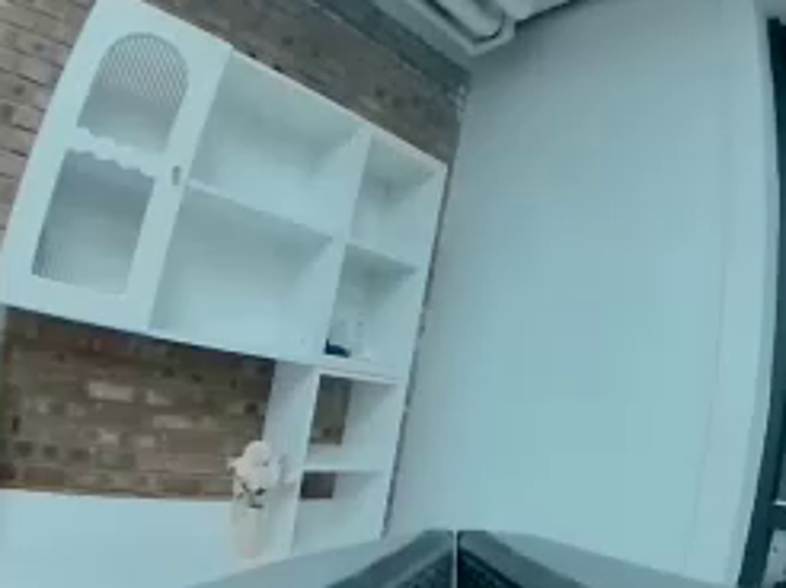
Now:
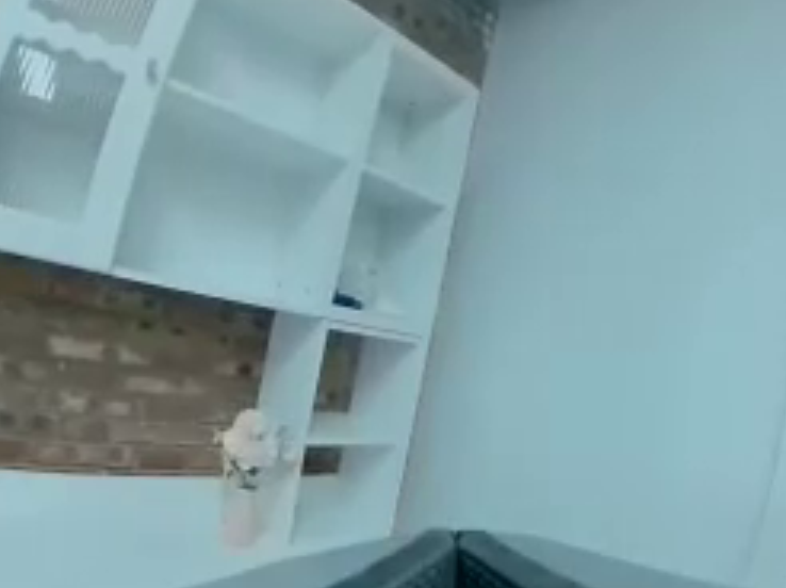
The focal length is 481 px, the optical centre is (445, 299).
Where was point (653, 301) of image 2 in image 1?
[598, 343]
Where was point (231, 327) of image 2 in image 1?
[239, 373]
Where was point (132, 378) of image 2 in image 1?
[158, 417]
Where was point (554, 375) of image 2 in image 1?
[518, 409]
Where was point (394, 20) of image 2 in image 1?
[374, 107]
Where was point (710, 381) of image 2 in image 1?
[646, 411]
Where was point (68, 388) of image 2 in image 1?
[104, 425]
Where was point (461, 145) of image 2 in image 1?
[432, 213]
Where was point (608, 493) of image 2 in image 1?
[565, 510]
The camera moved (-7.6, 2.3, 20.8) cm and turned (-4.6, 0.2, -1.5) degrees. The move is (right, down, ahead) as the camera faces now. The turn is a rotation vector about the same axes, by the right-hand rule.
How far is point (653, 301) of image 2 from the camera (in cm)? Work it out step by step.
In image 1: (598, 343)
Lens distortion: too large to triangulate
Depth ~ 107.8 cm
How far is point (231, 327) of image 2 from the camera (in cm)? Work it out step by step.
In image 1: (239, 373)
Lens distortion: too large to triangulate
Depth ~ 109.5 cm
